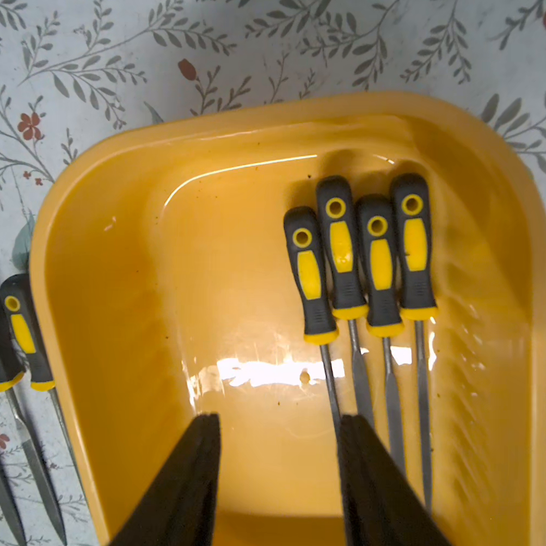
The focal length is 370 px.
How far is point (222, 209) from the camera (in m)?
0.179
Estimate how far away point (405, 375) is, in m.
0.187
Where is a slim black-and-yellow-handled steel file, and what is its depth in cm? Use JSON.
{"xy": [409, 189], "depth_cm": 15.5}
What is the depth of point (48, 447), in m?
0.224
